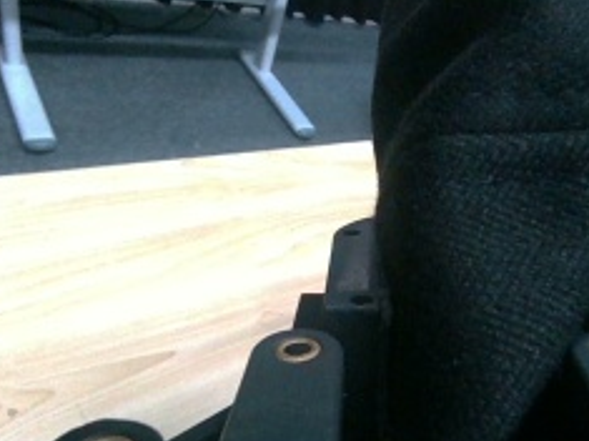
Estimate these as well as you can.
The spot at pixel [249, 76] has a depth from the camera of 1896 millimetres.
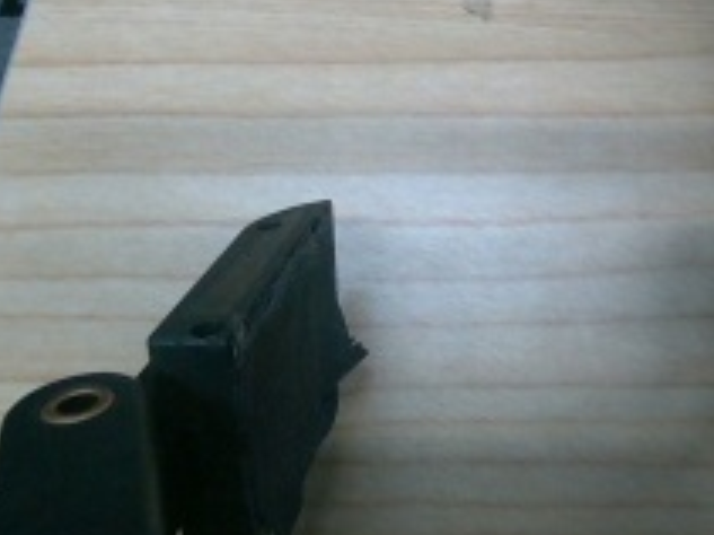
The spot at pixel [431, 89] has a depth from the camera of 124 millimetres.
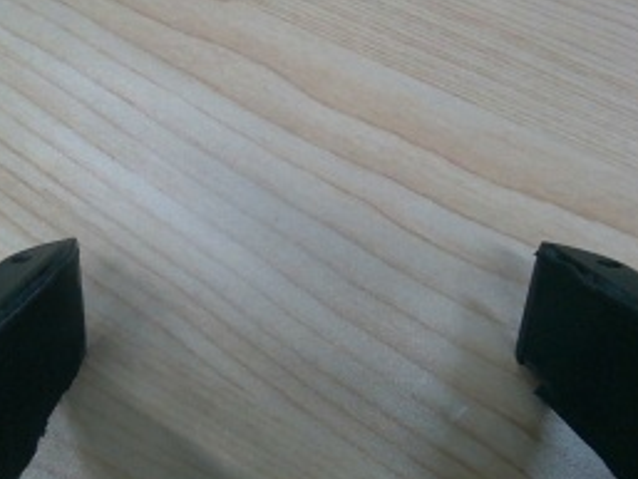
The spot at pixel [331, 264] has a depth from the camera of 118 millimetres.
